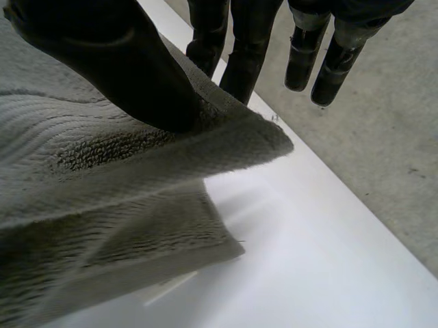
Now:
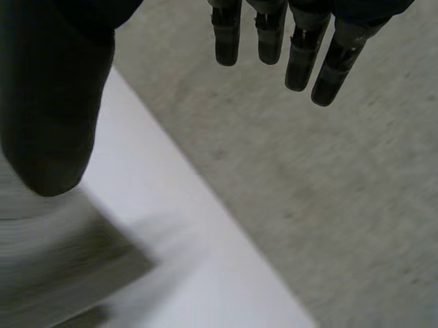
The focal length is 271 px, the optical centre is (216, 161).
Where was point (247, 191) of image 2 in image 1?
[355, 148]
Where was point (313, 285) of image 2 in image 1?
out of view
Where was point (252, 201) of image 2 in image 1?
[363, 159]
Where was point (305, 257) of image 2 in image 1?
[437, 220]
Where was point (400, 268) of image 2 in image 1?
out of view
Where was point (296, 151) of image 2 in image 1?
[419, 94]
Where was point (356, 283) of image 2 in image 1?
out of view
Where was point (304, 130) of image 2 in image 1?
[430, 67]
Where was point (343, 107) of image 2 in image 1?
out of view
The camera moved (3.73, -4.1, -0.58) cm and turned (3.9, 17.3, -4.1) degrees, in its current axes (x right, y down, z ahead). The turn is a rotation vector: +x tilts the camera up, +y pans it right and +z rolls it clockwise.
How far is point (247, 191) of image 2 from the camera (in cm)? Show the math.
In image 1: (355, 148)
Lens distortion: small
Corrected for the turn = (355, 148) rotated by (-3.9, -17.3, 4.1) degrees = (263, 173)
Parallax in y = 173 - 191 = -18 px
Pixels from centre = 173 - 161 = 12 px
Depth = (focal length · move down - pixels from centre · move ahead) / parallax = (271 · (-4.1) - 12 · (-0.58)) / (-18) = (-1111.1 - (-6.96)) / (-18) = -1104.14 / (-18) = 61.3 cm
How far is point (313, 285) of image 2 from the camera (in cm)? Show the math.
In image 1: out of view, so can't triangulate
Depth by eye ≈ 56.2 cm
